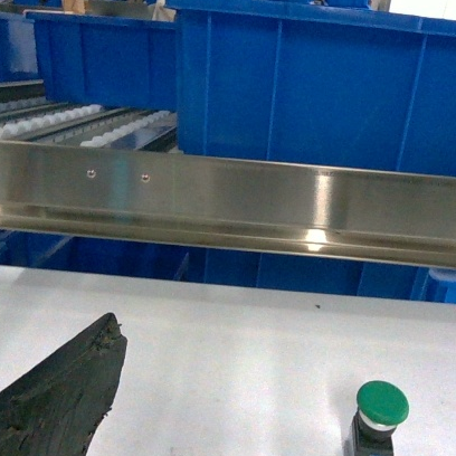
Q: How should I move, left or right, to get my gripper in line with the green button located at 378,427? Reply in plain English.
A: Right for the green button located at 378,427.
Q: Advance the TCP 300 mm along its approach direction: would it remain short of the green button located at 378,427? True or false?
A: false
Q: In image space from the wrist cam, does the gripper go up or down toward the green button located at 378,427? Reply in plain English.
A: Down, toward the green button located at 378,427.
